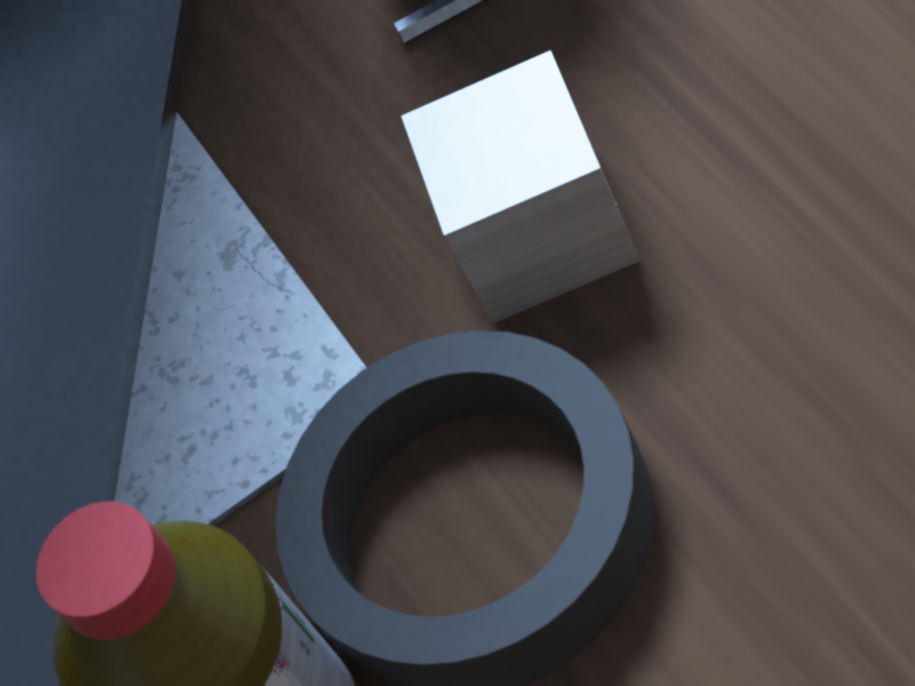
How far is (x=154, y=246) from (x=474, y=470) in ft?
0.48

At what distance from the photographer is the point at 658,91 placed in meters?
0.71

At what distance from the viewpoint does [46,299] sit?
730 millimetres

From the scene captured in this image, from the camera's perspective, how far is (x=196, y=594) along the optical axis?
0.55 metres

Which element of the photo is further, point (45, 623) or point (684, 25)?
point (684, 25)

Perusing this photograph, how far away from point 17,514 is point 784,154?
25.5cm

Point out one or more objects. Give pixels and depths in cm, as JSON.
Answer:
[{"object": "cube", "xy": [519, 188], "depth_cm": 64.9}]

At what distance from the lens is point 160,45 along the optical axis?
0.78m

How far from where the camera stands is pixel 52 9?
0.80m

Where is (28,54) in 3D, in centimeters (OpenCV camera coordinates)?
(-14.9, -10.0, 79.2)

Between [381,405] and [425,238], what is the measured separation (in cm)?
7.7

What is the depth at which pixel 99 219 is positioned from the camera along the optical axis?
2.432ft

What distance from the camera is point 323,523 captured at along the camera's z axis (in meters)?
0.64

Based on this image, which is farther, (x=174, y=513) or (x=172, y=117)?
(x=172, y=117)

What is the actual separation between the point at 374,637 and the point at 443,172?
0.450 ft

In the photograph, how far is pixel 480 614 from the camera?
60.8cm

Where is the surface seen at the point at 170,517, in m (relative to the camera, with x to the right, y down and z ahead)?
(-0.086, 0.052, 0.682)

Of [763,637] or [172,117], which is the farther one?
[172,117]
